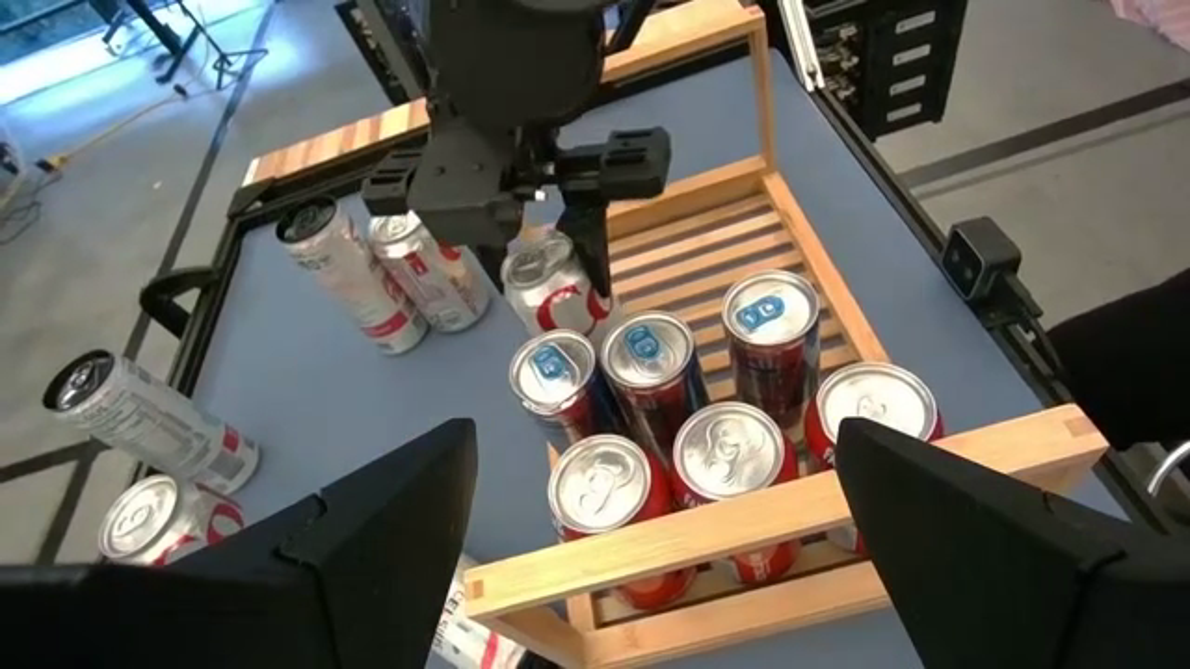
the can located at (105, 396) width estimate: 5.5 centimetres.
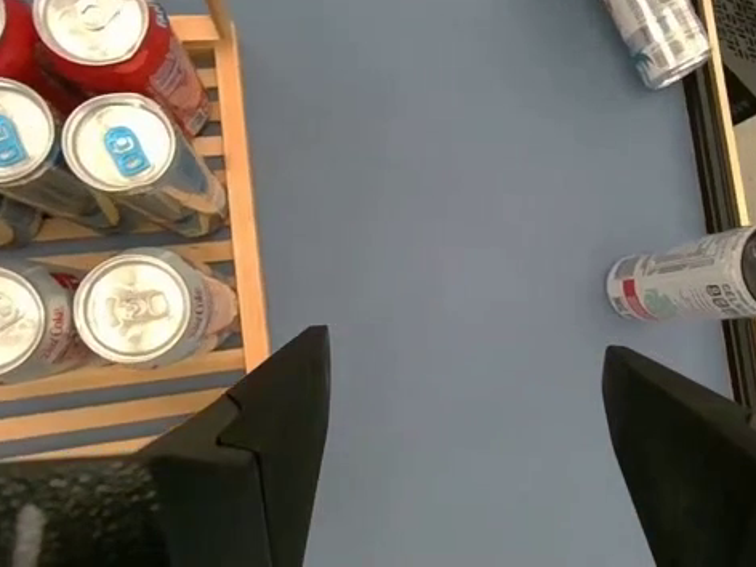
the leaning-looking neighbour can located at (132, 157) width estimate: 4.7 centimetres.
